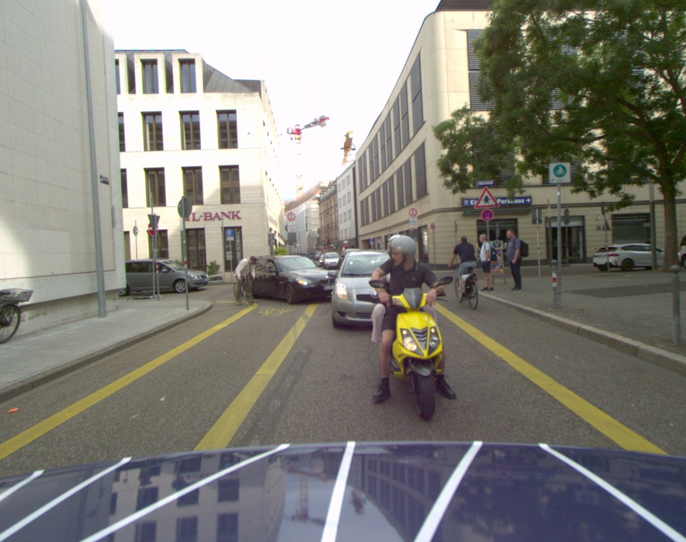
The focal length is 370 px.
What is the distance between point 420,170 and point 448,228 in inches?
265

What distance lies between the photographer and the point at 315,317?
31.2 feet

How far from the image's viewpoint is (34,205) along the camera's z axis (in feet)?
25.9

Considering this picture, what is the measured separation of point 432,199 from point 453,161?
35.0 feet

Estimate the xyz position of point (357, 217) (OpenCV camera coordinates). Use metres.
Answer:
(2.78, -9.53, 65.83)

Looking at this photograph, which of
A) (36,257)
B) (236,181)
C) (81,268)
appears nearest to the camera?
(36,257)

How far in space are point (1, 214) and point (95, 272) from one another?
268 cm

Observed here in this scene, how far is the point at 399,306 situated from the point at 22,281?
7.77 meters

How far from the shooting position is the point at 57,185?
853cm

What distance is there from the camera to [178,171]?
24.5 m

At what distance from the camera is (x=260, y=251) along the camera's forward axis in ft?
82.0

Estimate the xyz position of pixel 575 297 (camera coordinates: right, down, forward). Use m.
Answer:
(6.06, 0.68, 9.58)

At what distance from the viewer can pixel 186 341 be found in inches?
307

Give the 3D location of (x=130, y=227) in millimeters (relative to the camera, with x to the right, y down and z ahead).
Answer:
(-13716, -2876, 24520)

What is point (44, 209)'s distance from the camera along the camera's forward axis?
26.8 feet

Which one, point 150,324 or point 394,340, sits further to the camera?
point 150,324

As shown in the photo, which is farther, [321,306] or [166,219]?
[166,219]

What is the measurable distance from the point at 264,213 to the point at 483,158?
47.9 ft

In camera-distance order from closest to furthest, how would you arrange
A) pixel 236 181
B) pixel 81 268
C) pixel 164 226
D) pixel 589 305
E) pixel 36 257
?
1. pixel 36 257
2. pixel 589 305
3. pixel 81 268
4. pixel 164 226
5. pixel 236 181

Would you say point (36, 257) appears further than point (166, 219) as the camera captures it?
No

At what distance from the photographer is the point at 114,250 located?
10764mm

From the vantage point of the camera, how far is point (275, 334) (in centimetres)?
781

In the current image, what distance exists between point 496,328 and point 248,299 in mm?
7463
